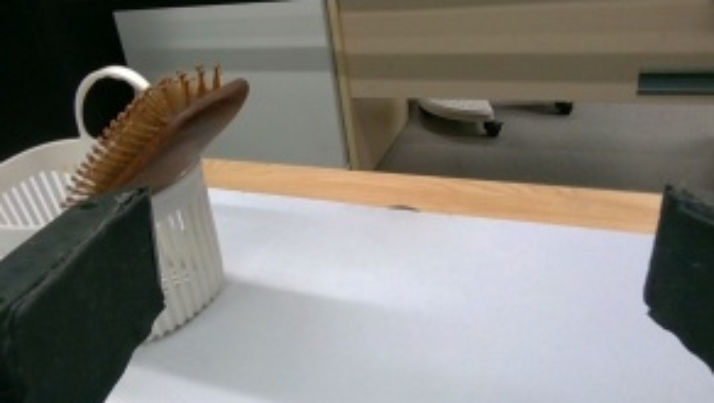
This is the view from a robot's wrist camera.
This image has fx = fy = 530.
Who's closer to the camera, the brush at [160, 128] or the spot at [429, 265]?
the brush at [160, 128]
What distance separates the spot at [94, 157] from the camera (cm)?
29.7cm
How far off is the spot at [429, 265] from the basket at [8, 196] (cm)?
30.5cm
Could you tell me how far apart the brush at [160, 128] and the spot at [260, 135] really are (cm)?
151.1cm
Looking at this photo, what's the depth of the spot at [524, 86] (cm)?
140.4cm
Estimate how far the spot at [160, 328] lies from the spot at [94, 157] in the physical scene. Answer in cm.
11.8cm
Between the spot at [160, 328] and the spot at [30, 106], which is further from where the shot was taken?
the spot at [30, 106]
How far off is the basket at [8, 196] from whoever took this picture (cm)?
37.7cm
